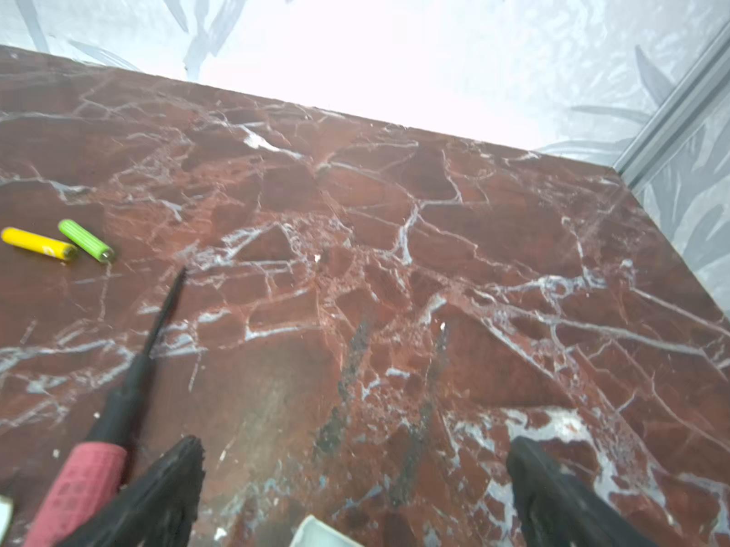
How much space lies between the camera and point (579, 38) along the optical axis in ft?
1.177

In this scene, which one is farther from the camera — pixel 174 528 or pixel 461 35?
pixel 461 35

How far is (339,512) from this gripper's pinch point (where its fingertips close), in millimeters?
71

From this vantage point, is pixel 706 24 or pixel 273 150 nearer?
pixel 273 150

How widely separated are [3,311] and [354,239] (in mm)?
222

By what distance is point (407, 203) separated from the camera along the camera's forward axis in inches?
11.69

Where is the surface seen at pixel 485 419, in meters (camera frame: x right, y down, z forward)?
(0.069, 0.079, 0.180)

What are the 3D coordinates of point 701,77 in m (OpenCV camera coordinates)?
(0.369, -0.202, 0.358)

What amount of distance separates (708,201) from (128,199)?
22.42 inches

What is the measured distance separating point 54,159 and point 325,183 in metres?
0.233

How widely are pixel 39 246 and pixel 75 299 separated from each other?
0.148 ft

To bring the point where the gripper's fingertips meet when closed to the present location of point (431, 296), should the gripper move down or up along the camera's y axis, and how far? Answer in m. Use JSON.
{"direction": "up", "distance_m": 0.035}

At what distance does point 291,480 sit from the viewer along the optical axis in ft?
0.477

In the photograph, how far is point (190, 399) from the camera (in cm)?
15.9

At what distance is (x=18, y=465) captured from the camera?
131 mm

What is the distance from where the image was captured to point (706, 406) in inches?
8.36

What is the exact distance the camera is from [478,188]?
334 millimetres

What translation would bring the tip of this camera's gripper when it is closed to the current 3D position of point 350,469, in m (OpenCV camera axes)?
(-0.002, 0.040, 0.059)

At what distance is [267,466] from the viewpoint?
147 millimetres

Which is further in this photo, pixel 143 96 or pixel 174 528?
pixel 143 96

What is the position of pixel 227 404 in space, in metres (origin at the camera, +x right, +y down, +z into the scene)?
(-0.073, 0.065, 0.161)

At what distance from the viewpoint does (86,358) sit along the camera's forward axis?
16.2cm

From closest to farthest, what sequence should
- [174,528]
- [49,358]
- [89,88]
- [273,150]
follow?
[174,528] → [49,358] → [273,150] → [89,88]

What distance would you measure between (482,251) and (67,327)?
0.294m

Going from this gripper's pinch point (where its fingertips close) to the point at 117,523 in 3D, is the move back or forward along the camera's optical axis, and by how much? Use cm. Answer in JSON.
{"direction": "back", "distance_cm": 3.3}

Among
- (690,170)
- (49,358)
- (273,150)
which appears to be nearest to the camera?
(49,358)

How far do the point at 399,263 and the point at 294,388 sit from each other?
0.121 m
